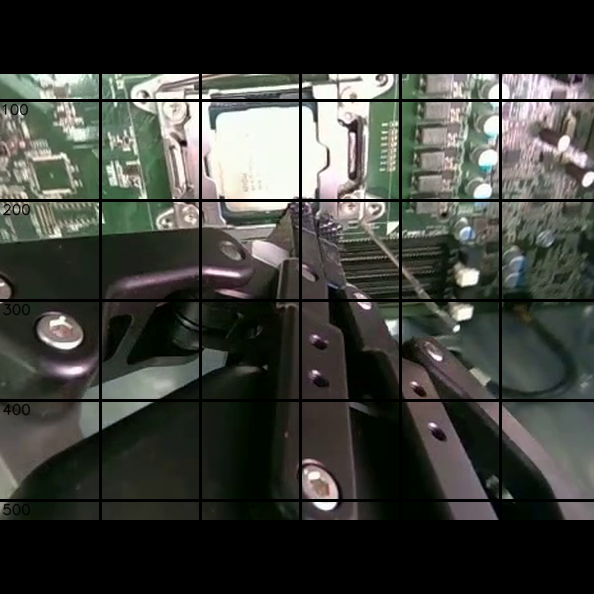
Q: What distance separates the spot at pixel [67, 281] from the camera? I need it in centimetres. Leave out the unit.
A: 7.8
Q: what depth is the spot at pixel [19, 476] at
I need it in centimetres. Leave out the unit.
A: 6.2
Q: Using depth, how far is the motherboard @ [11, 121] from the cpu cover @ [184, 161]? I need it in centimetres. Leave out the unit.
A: 7.2
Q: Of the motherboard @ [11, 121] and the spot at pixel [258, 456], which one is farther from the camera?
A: motherboard @ [11, 121]
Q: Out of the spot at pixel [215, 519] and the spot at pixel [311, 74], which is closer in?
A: spot at pixel [215, 519]
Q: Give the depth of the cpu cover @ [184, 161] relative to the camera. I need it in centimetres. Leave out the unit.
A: 20.4
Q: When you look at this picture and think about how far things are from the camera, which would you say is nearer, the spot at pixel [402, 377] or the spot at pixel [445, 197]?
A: spot at pixel [402, 377]
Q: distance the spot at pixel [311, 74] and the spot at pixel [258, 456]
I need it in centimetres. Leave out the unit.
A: 16.4
